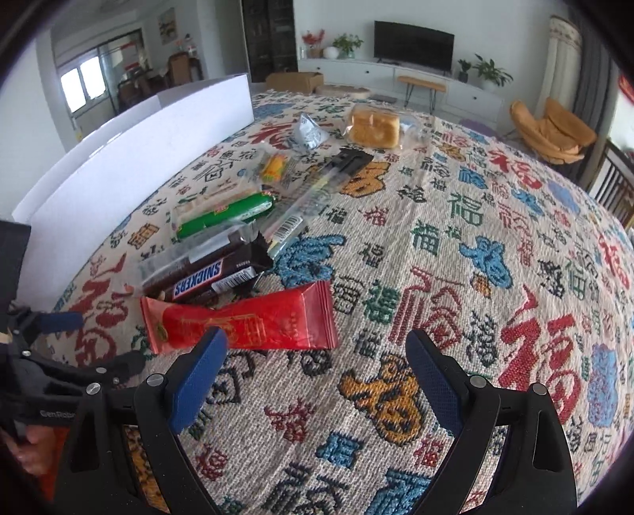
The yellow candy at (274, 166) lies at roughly 24.7cm from the camera.
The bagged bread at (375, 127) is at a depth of 28.0cm.
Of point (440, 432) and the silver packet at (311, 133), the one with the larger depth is the silver packet at (311, 133).
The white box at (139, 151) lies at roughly 22.5cm from the camera.
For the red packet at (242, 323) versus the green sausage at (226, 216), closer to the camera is the red packet.
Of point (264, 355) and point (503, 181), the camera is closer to point (264, 355).
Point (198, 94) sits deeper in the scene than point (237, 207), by 5.4cm.
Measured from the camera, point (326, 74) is 221.1cm away.
